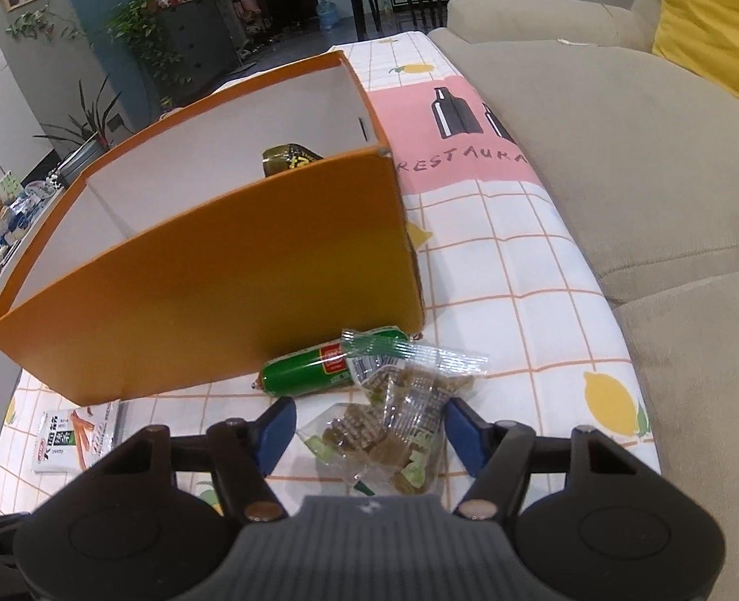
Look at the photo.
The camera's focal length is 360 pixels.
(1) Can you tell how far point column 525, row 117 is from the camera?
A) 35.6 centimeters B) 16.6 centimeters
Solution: A
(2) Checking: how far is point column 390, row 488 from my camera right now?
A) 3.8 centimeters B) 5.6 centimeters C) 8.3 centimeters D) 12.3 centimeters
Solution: D
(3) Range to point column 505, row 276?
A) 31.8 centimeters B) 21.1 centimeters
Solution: B
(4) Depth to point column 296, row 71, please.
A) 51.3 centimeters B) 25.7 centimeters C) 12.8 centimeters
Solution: B
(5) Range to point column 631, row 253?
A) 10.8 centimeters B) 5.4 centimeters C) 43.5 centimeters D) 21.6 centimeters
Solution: D
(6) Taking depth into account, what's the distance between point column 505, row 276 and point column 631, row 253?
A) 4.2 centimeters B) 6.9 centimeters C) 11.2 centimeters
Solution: C
